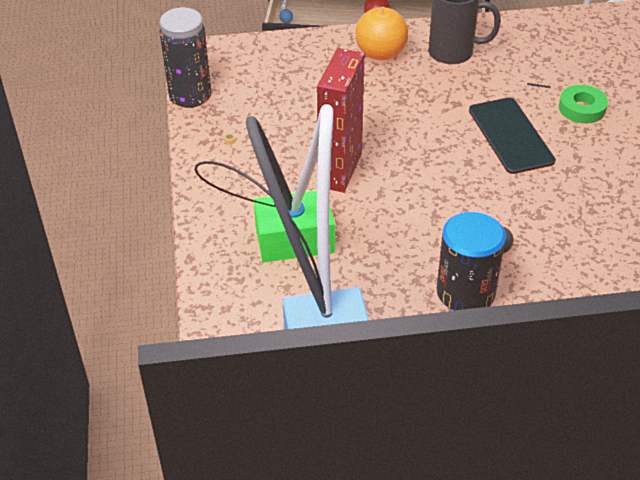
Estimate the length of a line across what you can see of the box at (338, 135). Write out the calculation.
Physical size ≈ 19.5 cm
Opposite edges: (337, 191), (341, 48)
Apparent size = √((341 - 337)² + (191 - 48)²) = 143 px
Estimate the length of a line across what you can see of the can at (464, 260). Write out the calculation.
Physical size ≈ 7.1 cm
Opposite edges: (439, 258), (500, 265)
Apparent size = √((500 - 439)² + (265 - 258)²) = 61 px
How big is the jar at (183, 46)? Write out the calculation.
Physical size ≈ 14.7 cm
Opposite edges: (179, 8), (191, 107)
Apparent size = √((191 - 179)² + (107 - 8)²) = 100 px
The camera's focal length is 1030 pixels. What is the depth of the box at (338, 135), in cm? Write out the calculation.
Distance from the camera = focal length × physical size / apparent size = 1030 × 19.5 / 143 = 140.5 cm
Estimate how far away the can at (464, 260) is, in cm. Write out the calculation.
Distance from the camera = focal length × physical size / apparent size = 1030 × 7.1 / 61 = 119.9 cm
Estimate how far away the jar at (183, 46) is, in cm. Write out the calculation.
Distance from the camera = focal length × physical size / apparent size = 1030 × 14.7 / 100 = 151.4 cm
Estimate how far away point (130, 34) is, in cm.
324.4
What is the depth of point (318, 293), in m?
1.070
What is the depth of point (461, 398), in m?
0.923
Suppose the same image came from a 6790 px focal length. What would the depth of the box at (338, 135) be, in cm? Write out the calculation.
Distance from the camera = focal length × physical size / apparent size = 6790 × 19.5 / 143 = 925.9 cm
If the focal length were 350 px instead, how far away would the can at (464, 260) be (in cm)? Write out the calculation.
Distance from the camera = focal length × physical size / apparent size = 350 × 7.1 / 61 = 40.7 cm
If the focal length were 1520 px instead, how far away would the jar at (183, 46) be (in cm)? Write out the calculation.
Distance from the camera = focal length × physical size / apparent size = 1520 × 14.7 / 100 = 223.4 cm
